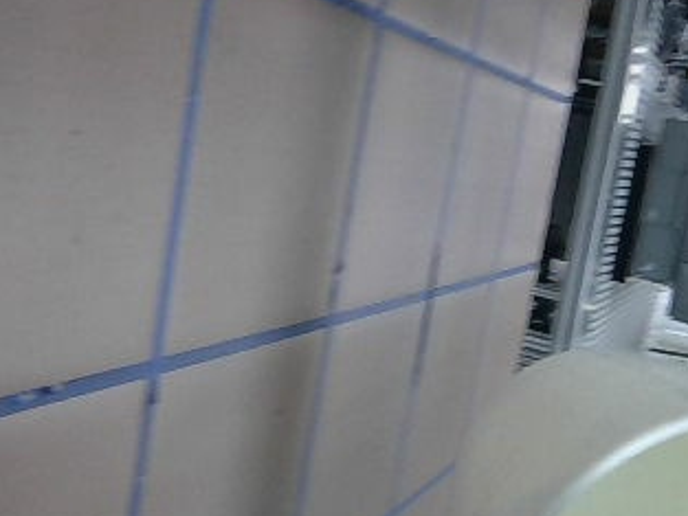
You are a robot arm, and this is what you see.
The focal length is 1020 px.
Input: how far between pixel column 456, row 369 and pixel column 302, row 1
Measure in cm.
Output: 60.9 cm
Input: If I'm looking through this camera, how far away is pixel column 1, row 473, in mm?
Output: 489 mm
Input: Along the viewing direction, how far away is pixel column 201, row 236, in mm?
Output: 604 mm
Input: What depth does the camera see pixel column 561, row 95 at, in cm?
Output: 133.3 cm
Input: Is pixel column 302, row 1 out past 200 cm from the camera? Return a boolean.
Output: false
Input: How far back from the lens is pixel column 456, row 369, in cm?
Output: 116.0 cm
